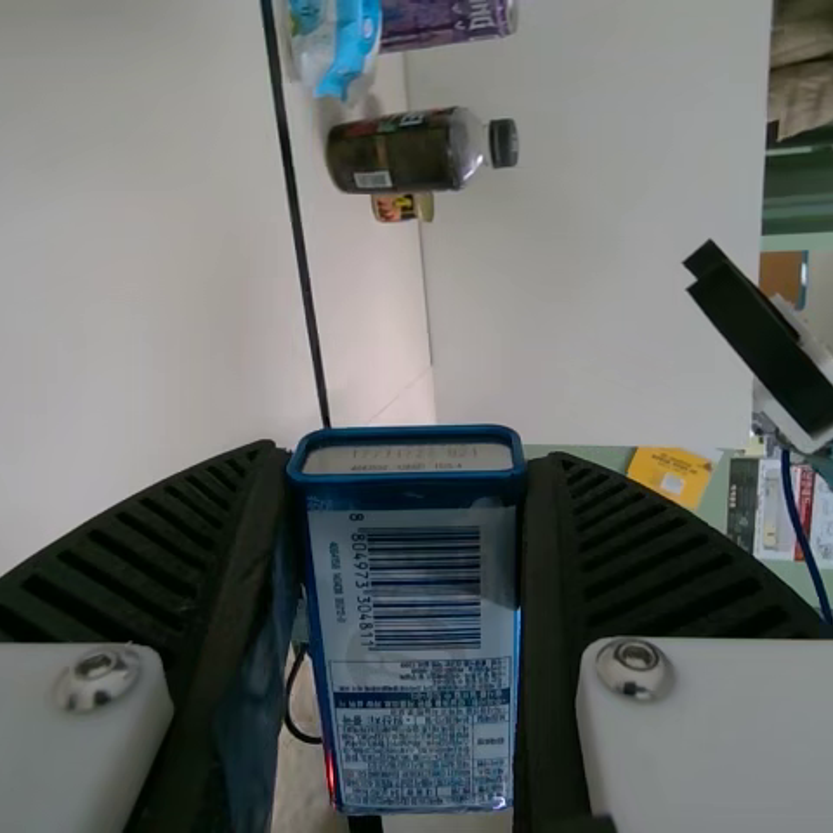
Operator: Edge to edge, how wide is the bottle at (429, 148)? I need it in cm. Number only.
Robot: 6.5
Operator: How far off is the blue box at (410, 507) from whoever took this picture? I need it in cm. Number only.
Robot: 11.3
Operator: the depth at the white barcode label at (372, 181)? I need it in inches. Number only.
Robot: 23.7
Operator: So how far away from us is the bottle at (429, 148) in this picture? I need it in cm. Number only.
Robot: 57.0
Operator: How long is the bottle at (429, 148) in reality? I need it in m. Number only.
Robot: 0.168
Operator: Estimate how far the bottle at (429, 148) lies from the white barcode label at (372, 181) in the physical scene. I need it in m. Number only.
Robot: 0.064
